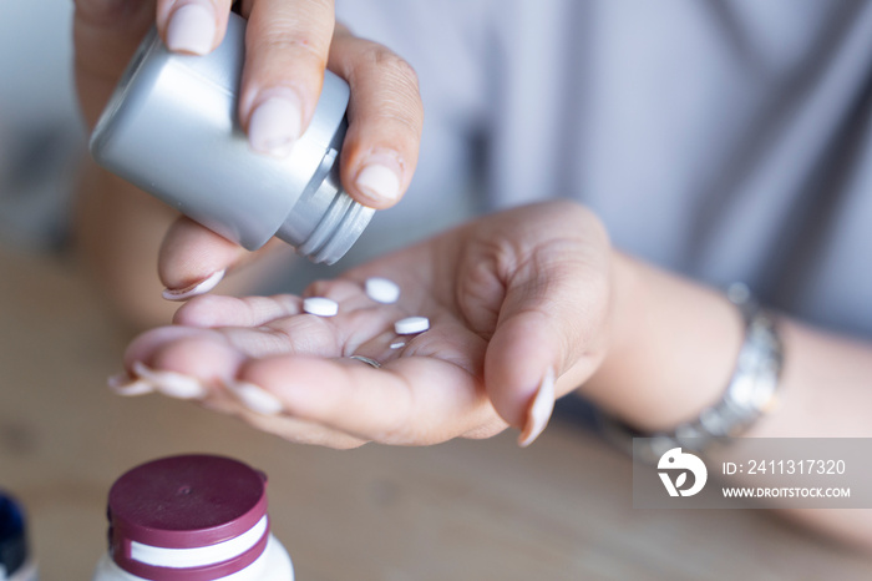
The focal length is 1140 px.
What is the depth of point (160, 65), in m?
0.307
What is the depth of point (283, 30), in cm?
32.8
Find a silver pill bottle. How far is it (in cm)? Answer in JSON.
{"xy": [219, 158], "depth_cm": 31.8}
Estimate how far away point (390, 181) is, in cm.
33.0
